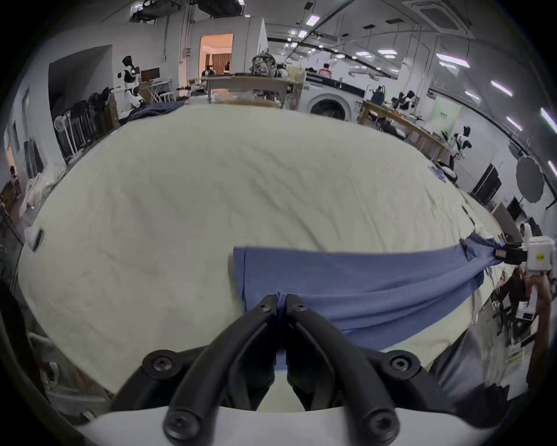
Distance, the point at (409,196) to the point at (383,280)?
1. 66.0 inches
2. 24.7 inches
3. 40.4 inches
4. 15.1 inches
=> 4. 15.1 inches
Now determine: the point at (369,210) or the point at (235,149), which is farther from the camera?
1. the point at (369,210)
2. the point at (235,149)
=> 2. the point at (235,149)
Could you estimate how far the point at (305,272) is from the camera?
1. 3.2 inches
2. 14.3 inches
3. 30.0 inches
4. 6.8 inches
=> 4. 6.8 inches
